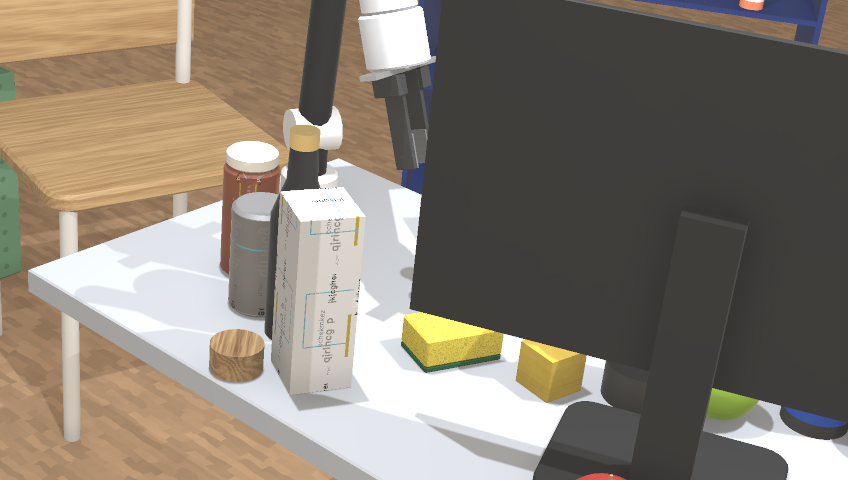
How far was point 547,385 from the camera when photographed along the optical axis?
1.41 metres

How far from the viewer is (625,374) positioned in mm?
1400

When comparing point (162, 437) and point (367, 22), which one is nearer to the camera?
point (367, 22)

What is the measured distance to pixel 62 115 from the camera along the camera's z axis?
2.46 metres

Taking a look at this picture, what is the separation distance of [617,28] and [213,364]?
20.92 inches

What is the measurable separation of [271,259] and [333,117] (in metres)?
0.36

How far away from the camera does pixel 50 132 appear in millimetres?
2389

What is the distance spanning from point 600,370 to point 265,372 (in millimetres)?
352

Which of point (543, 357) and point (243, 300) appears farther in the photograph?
point (243, 300)

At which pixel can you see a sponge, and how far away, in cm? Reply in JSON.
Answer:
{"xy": [447, 342], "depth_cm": 144.0}

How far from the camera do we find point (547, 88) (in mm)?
1200

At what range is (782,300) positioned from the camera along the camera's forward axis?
1.21 m

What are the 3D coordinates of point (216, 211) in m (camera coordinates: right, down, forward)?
(-0.256, -0.035, 1.735)

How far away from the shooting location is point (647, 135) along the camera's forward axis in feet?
3.89

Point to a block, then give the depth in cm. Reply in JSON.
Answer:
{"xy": [549, 370], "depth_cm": 140.3}

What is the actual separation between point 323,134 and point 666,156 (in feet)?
2.12

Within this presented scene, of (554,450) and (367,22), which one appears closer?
(554,450)

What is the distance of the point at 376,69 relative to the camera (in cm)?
143.5

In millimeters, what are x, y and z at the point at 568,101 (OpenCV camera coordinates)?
(123, -118, 1199)
